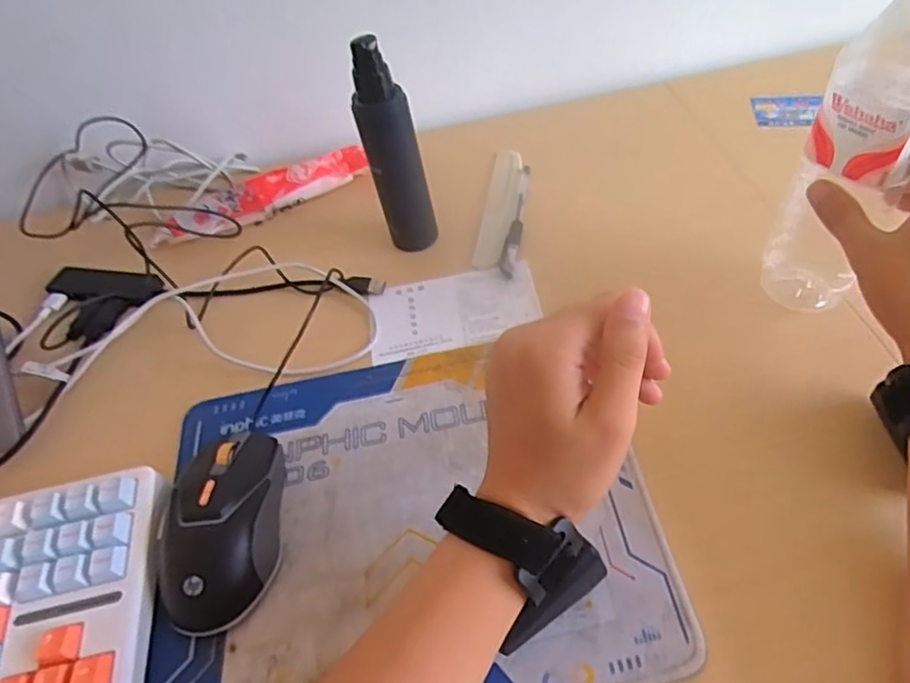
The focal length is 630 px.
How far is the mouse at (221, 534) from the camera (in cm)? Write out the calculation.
Opposite edges: (228, 437), (213, 634)
Physical size: about 11.7 cm
Apparent size = sqrt((228 - 213)^2 + (634 - 437)^2) = 198 px
Depth = focal length * physical size / apparent size = 630 * 11.7 / 198 = 37.2 cm
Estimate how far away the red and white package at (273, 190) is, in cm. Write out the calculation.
Opposite edges: (151, 244), (365, 152)
Physical size: about 21.8 cm
Apparent size = sqrt((365 - 151)^2 + (244 - 152)^2) = 233 px
Depth = focal length * physical size / apparent size = 630 * 21.8 / 233 = 58.9 cm
